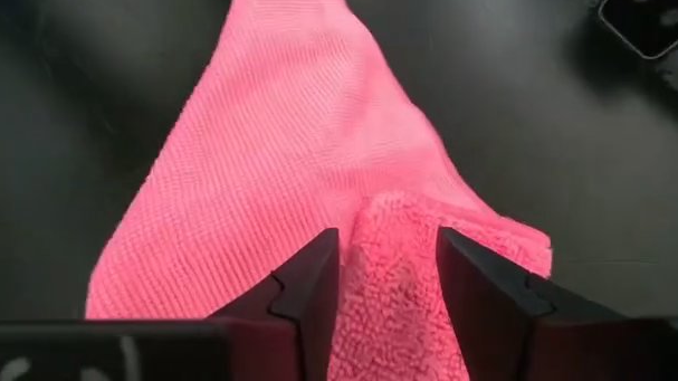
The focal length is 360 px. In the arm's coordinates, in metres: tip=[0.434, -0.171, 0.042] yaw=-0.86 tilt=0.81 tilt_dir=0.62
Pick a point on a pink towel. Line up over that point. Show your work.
Pink towel: pixel (390, 259)
Where the gripper would land: (386, 253)
Gap right in the picture ~ 0.002 m
Gap up in the picture ~ -0.001 m
Picture right, in the arm's axes = (cos(yaw), sin(yaw)) = (cos(-0.86), sin(-0.86)) = (0.652, -0.758)
Picture up, in the arm's axes = (-sin(yaw), cos(yaw)) = (0.758, 0.652)
Move = gap right * picture right + gap up * picture up = 0.002 * (0.652, -0.758) + (-0.001) * (0.758, 0.652) = (0.001, -0.002) m
New position = tip + move = (0.434, -0.171) + (0.001, -0.002) = (0.435, -0.173) m
Length of the move = sqrt(0.001**2 + (-0.002)**2) = 0.002 m
Already lined up (within 0.02 m)? 0.002 < 0.02, so yes
